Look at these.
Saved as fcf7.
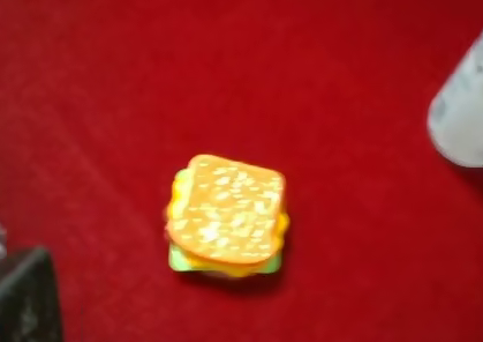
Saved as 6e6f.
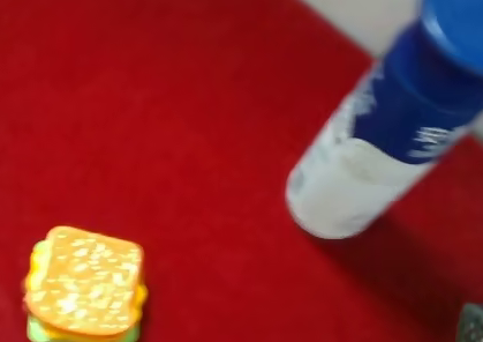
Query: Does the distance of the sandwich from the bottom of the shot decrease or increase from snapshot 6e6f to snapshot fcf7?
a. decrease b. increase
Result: b. increase
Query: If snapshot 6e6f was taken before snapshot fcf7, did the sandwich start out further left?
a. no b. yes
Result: b. yes
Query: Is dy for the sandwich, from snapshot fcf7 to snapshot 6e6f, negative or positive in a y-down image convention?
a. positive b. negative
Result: a. positive
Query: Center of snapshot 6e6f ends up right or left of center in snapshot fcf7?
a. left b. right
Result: b. right
